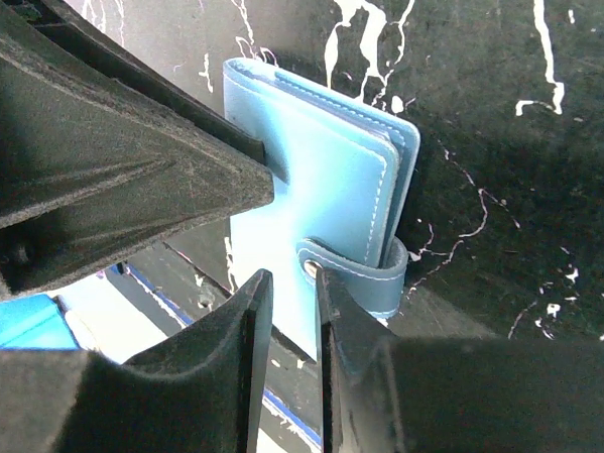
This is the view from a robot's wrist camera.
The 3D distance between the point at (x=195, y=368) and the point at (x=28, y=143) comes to 7.6 centimeters.
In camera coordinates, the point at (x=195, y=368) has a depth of 6.5 centimeters.
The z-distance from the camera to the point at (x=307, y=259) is 15.4 centimeters.
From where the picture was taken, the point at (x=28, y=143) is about 10.6 centimeters away.
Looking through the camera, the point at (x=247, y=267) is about 19.6 centimeters away.
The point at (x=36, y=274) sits 11.9 centimeters from the camera.
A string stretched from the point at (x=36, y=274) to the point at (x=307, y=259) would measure 8.1 centimeters.
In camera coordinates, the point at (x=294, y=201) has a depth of 15.0 centimeters.
